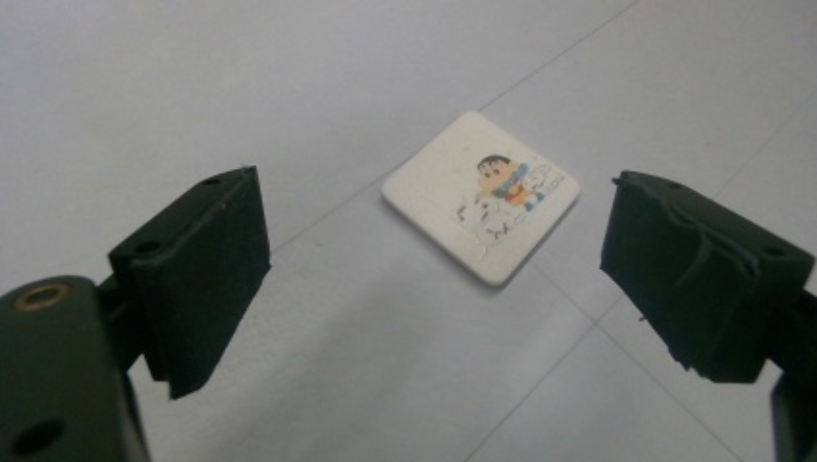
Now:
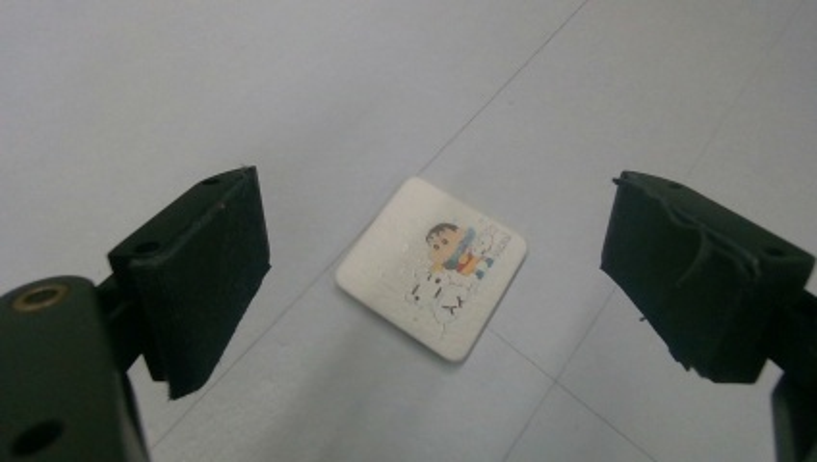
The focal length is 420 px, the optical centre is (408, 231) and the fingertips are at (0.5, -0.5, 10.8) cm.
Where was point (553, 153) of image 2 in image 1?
[616, 111]
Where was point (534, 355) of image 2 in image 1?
[576, 295]
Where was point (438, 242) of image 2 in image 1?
[489, 171]
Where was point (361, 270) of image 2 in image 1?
[408, 186]
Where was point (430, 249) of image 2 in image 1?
[481, 176]
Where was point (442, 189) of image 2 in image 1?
[499, 126]
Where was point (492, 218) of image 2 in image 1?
[546, 158]
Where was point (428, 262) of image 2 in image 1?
[477, 188]
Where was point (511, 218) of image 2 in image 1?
[566, 163]
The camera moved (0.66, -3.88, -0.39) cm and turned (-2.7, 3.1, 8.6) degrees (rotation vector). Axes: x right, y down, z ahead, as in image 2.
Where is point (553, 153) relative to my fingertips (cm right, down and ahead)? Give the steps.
Same point in image 1: (616, 111)
Lens distortion: small
Corrected for the turn = (616, 111) rotated by (2.7, -3.1, -8.6) degrees = (570, 64)
Disparity in y = 64 - 153 = -89 px
Pixels from centre = 64 - 231 = -167 px
Depth = (focal length * move down - pixels from centre * move ahead) / disparity = (420 * (-3.88) - (-167) * (-0.39)) / (-89) = (-1629.6 - 65.13) / (-89) = -1694.73 / (-89) = 19.0 cm
Right of the camera = (x - centre x) * depth / focal length = (553 - 408) * 19.0 / 420 = 6.6 cm
Down from the camera = (y - centre y) * depth / focal length = (153 - 231) * 19.0 / 420 = -3.5 cm
Offset = (right, down, depth) - fingertips = (6.6, -3.5, 19.0) - (0.5, -0.5, 10.8) = (6.1, -3.0, 8.2) cm
Is that point where the fingertips would close? no
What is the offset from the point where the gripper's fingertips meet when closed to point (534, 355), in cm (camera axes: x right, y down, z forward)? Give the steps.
Same point in image 1: (576, 295)
Lens distortion: small
Corrected for the turn = (576, 295) rotated by (2.7, -3.1, -8.6) degrees = (556, 250)
Disparity in y = 250 - 355 = -105 px
Pixels from centre = 250 - 231 = 19 px
Depth = (focal length * move down - pixels from centre * move ahead) / disparity = (420 * (-3.88) - 19 * (-0.39)) / (-105) = (-1629.6 - (-7.41)) / (-105) = -1622.19 / (-105) = 15.4 cm
Right of the camera = (x - centre x) * depth / focal length = (534 - 408) * 15.4 / 420 = 4.6 cm
Down from the camera = (y - centre y) * depth / focal length = (355 - 231) * 15.4 / 420 = 4.5 cm
Offset = (right, down, depth) - fingertips = (4.6, 4.5, 15.4) - (0.5, -0.5, 10.8) = (4.1, 5.0, 4.6) cm
Is that point where the fingertips would close? no
